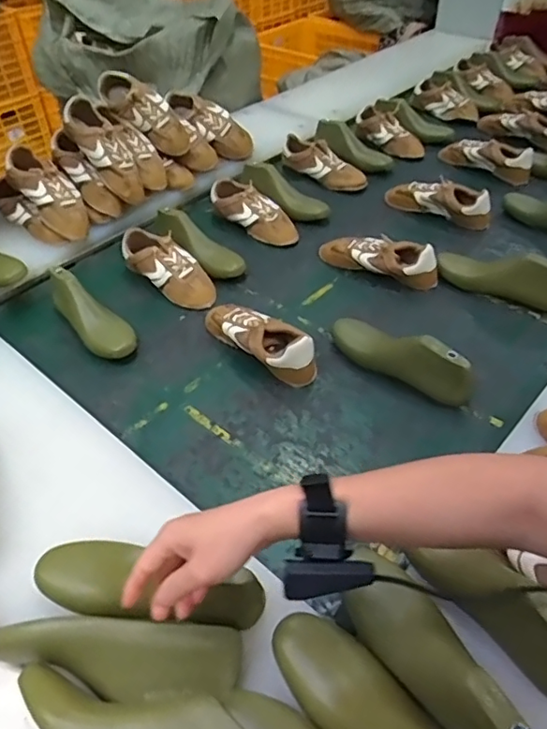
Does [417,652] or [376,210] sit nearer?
[417,652]

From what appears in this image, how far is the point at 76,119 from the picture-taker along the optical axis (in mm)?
1114

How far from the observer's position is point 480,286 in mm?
1016

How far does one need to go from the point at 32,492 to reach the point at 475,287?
2.667ft

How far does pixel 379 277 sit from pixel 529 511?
718 mm

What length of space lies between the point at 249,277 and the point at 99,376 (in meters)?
0.344

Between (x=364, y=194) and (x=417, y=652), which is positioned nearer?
(x=417, y=652)

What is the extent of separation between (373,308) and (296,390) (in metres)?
0.263

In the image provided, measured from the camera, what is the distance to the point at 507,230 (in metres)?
1.178

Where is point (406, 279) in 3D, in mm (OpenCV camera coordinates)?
(248, -158, 1024)

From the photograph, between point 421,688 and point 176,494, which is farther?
point 176,494

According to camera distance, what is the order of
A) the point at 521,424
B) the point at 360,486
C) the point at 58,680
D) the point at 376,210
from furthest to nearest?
the point at 376,210, the point at 521,424, the point at 58,680, the point at 360,486

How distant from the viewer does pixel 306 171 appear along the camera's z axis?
1349 millimetres

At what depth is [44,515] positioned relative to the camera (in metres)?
0.644

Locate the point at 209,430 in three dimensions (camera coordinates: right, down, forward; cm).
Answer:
(-9.2, 9.5, 79.2)

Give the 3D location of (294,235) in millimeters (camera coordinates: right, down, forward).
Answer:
(44, -269, 1149)

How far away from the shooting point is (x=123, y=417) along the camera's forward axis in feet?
2.679

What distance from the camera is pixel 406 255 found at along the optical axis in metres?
1.057

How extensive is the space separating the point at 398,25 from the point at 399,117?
1102 millimetres

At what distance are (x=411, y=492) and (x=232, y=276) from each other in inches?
28.25

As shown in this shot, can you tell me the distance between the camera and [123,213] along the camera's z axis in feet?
3.617

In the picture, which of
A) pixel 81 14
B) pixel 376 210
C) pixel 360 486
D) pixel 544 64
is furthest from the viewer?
pixel 544 64

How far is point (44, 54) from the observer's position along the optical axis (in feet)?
4.694
